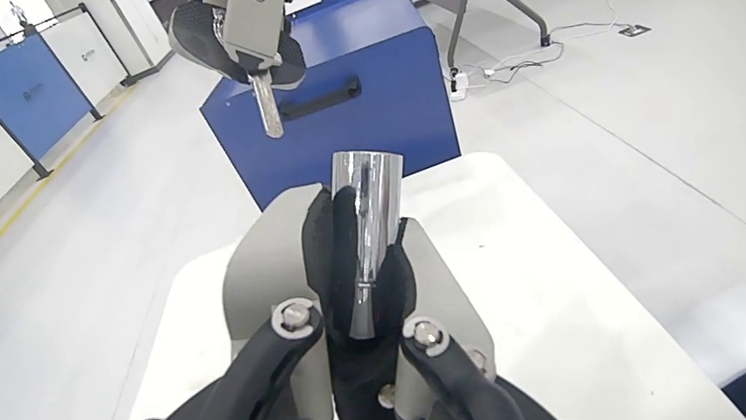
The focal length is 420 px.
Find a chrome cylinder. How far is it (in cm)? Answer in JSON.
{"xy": [367, 234], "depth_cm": 12.0}
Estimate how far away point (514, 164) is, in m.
1.679
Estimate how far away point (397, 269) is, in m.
0.114
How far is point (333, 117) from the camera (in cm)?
71.3
